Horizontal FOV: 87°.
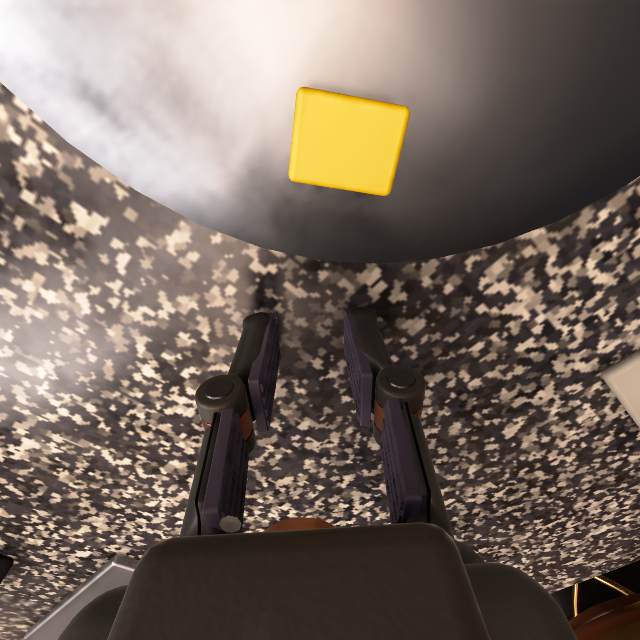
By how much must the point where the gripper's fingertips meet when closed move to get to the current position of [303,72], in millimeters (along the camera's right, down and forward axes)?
(1, -50, -86)

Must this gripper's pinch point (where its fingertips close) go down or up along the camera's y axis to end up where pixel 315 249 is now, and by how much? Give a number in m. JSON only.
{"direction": "up", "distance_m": 0.028}

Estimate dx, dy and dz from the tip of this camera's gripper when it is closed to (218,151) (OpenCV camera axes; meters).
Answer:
(-0.013, -0.041, -0.081)

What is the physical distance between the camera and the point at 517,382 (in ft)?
0.553

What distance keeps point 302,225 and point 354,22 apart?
0.030 m

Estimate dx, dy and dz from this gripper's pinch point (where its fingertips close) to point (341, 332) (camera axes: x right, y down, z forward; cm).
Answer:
(1.3, -0.8, 1.3)

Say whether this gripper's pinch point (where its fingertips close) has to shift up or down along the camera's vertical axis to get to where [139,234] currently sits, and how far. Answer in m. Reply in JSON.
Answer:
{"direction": "up", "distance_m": 0.045}

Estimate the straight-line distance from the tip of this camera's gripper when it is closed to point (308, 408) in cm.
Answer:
4.9

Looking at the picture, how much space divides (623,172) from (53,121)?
0.100 metres

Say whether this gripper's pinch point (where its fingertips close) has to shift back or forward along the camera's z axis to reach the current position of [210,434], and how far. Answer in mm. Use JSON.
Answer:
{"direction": "back", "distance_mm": 48}

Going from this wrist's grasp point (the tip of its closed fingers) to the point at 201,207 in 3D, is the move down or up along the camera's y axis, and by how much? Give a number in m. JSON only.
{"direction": "up", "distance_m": 0.034}

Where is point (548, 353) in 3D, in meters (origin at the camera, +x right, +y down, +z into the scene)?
(0.110, 0.016, 0.160)

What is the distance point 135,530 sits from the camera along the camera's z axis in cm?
22.6

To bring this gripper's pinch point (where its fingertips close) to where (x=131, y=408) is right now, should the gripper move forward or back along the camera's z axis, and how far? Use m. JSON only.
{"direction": "forward", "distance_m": 0.033}

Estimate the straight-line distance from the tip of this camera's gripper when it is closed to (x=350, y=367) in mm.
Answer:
17

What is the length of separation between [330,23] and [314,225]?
0.029m

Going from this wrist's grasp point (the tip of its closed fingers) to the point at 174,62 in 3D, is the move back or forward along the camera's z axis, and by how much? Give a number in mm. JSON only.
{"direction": "back", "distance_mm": 87}

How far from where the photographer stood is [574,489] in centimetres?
22.0

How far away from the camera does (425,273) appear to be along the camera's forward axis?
136 millimetres

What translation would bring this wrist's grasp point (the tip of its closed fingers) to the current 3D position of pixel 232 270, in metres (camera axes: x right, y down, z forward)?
(-0.031, -0.033, -0.004)
